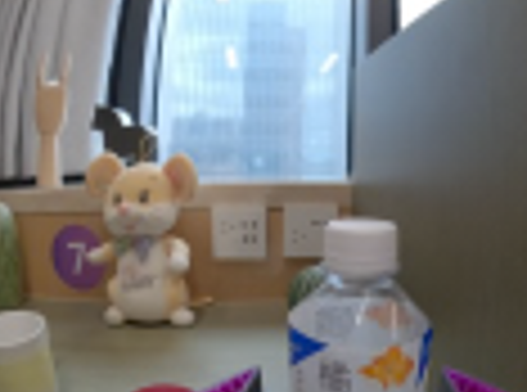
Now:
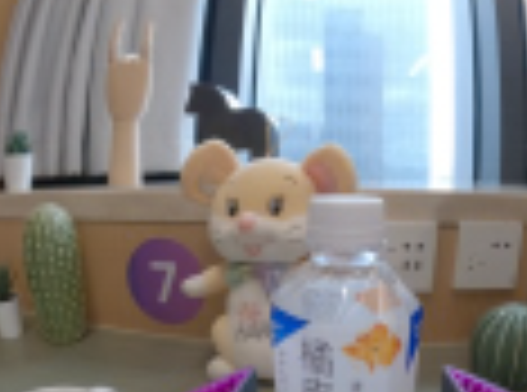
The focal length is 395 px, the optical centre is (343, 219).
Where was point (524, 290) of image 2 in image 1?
hidden
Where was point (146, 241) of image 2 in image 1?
[64, 227]
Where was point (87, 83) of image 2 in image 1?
[19, 99]
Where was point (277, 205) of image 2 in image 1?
[144, 196]
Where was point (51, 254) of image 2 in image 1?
[0, 242]
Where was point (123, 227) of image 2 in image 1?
[48, 217]
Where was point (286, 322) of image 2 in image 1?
moved
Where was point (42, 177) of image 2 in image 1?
out of view
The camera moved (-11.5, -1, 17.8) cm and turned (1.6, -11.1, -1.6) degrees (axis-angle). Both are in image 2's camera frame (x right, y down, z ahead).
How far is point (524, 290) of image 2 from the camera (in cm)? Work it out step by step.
Match in image 1: hidden, so can't triangulate
Depth ≈ 50.5 cm
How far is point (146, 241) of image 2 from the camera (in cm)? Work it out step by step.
Match in image 1: (64, 227)
Lens distortion: too large to triangulate
Depth ≈ 47.2 cm
